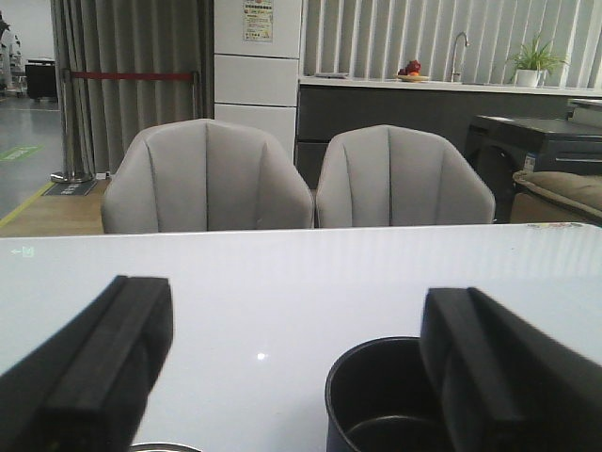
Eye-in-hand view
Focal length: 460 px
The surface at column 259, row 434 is 0.00 m above the work surface.
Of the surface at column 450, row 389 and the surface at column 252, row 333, the surface at column 450, row 389 is higher.
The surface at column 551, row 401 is 0.28 m above the work surface.
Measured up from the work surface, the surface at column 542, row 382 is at 0.28 m.
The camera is 0.33 m above the work surface.
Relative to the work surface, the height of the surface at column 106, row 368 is 0.28 m.
